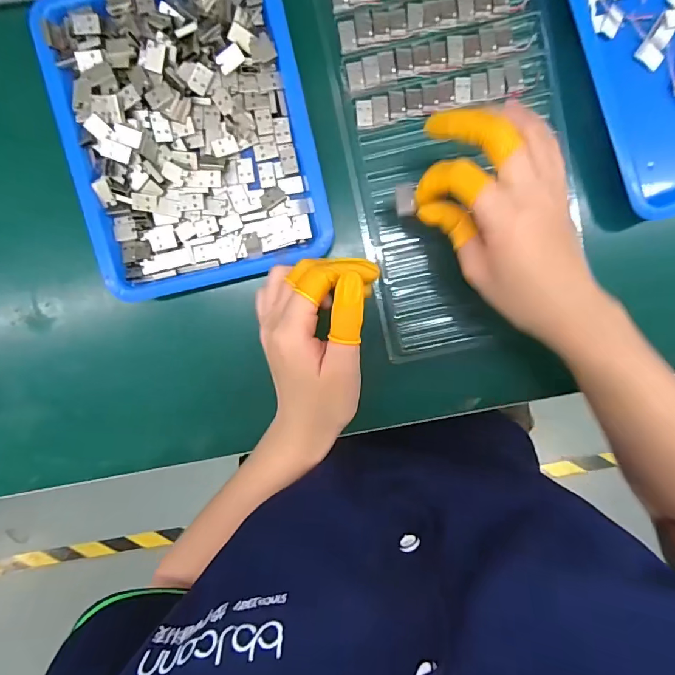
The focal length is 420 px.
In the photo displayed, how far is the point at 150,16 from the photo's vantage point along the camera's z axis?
0.285 metres

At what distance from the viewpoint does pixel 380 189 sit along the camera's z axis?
1.062ft

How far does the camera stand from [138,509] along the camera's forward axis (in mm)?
1412

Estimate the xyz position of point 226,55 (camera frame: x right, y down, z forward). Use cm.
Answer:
(-7.7, -19.7, 29.2)

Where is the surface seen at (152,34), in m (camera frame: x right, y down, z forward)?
(-0.125, -0.205, 0.283)

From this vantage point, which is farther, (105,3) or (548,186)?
(105,3)

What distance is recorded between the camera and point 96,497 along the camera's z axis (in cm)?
133.4

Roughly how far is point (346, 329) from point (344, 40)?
0.723ft

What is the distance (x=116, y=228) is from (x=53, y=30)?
136 millimetres

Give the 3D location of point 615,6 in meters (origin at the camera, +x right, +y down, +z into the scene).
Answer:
(0.202, -0.241, 0.303)

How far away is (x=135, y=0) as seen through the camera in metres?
0.281

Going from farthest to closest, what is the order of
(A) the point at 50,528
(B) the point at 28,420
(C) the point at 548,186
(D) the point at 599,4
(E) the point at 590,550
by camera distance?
(A) the point at 50,528, (B) the point at 28,420, (D) the point at 599,4, (C) the point at 548,186, (E) the point at 590,550

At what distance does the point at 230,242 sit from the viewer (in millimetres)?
317

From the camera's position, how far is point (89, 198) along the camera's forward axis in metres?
0.303

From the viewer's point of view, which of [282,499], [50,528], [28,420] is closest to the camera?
[282,499]

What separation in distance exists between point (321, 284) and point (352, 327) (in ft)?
0.107

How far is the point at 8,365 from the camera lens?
1.132 ft

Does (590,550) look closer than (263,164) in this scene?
Yes

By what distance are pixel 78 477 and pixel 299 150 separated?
32.2cm

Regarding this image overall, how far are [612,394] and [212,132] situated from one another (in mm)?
336

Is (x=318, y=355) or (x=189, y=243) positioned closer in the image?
(x=318, y=355)

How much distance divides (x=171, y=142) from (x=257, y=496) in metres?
0.261

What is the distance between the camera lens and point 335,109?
318 mm
